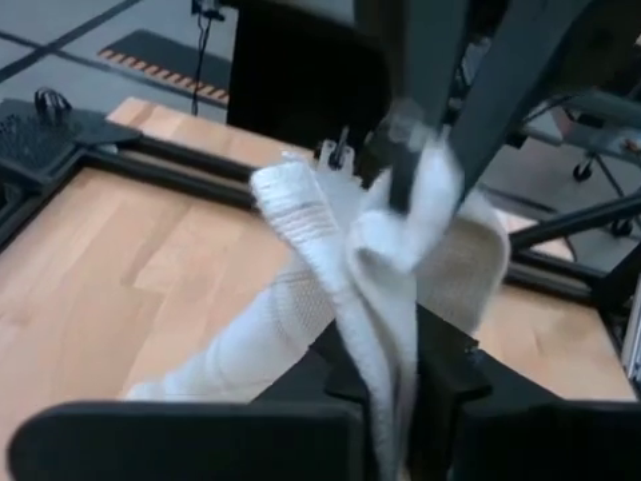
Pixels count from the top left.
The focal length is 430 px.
Q1. camera to the spot at pixel x=96, y=364 distance pls
Use a full sentence.
A1. From the lens, the spot at pixel x=96, y=364 is about 37.4 centimeters away.

Q2. Assess if the spot at pixel x=38, y=376 is at a larger distance from the camera than the spot at pixel x=534, y=368. Return a boolean.
A2. false

Q3. Report the depth value at the spot at pixel x=578, y=182. Use a full sentence.
A3. The camera depth at the spot at pixel x=578, y=182 is 273.9 centimeters.

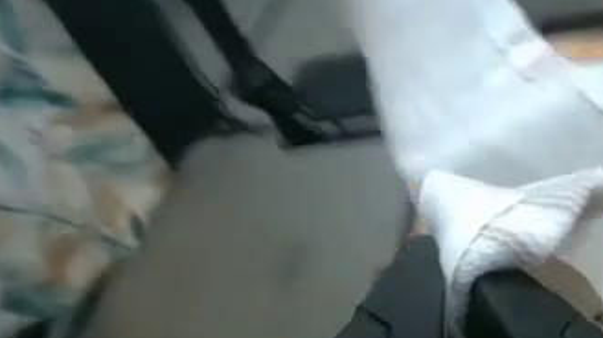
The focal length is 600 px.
Q4. camera to the spot at pixel x=13, y=65 distance pls
Use a full sentence.
A4. From the lens, the spot at pixel x=13, y=65 is about 235.8 centimeters away.

Q5. Assess if the spot at pixel x=341, y=270 is at a larger distance from the camera than the spot at pixel x=30, y=212. Return a boolean.
A5. false

Q6. Report the depth value at the spot at pixel x=81, y=142. Use a full sentence.
A6. The camera depth at the spot at pixel x=81, y=142 is 257.8 centimeters.

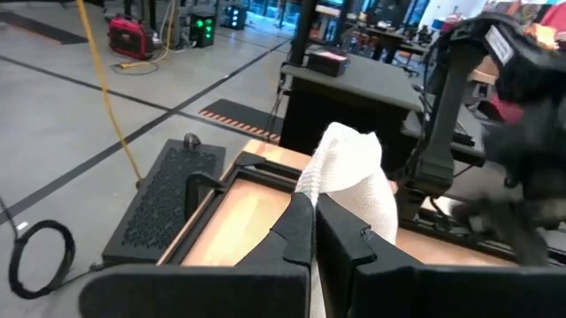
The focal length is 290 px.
Q7. camera to the spot at pixel x=187, y=108 distance pls
Use a full sentence.
A7. From the lens, the spot at pixel x=187, y=108 is about 267.5 centimeters away.

Q8. Assess if the spot at pixel x=440, y=306 is at a larger distance from the camera than the spot at pixel x=225, y=27. Return a boolean.
A8. false

Q9. Report the depth value at the spot at pixel x=49, y=250. Use a full sentence.
A9. The camera depth at the spot at pixel x=49, y=250 is 123.9 centimeters.

